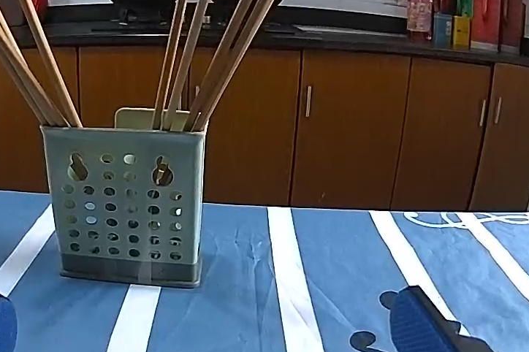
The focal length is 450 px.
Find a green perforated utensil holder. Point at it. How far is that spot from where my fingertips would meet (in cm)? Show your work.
Where the fingertips would meet: at (208, 288), depth: about 12.9 cm
Green perforated utensil holder: at (126, 185), depth: about 36.0 cm
Forward = object depth - fingertip depth = 36.0 - 12.9 = 23.1 cm
Right of the fingertips: about -6.4 cm
Down from the fingertips: about -1.9 cm
Distance = sqrt(forward^2 + right^2 + down^2) = sqrt(23.1^2 + (-6.4)^2 + (-1.9)^2) = 24.0 cm
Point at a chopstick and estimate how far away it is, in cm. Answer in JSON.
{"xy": [183, 66], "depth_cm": 30.0}
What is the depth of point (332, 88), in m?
1.512
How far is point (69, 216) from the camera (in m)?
0.379
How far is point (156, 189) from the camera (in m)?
0.359
